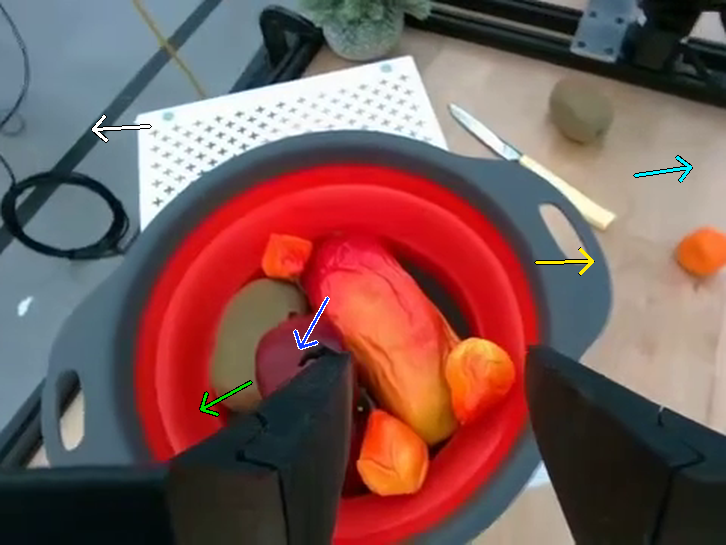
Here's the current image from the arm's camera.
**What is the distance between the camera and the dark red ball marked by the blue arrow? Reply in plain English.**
From the lens, the dark red ball marked by the blue arrow is about 20 centimeters away.

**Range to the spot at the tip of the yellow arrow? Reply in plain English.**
The spot at the tip of the yellow arrow sits 21 centimeters from the camera.

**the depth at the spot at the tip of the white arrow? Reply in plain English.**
The spot at the tip of the white arrow has a depth from the camera of 171 centimeters.

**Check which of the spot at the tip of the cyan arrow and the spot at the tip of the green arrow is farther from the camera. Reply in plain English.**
Comparing how far the spot at the tip of the cyan arrow and the spot at the tip of the green arrow are from the camera, the farther is the spot at the tip of the cyan arrow.

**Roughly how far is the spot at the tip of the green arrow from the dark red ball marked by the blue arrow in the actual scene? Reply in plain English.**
Straight-line distance, the spot at the tip of the green arrow to the dark red ball marked by the blue arrow: 7 centimeters.

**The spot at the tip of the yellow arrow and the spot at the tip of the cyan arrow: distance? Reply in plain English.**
As the crow flies, the spot at the tip of the yellow arrow to the spot at the tip of the cyan arrow is 37 centimeters.

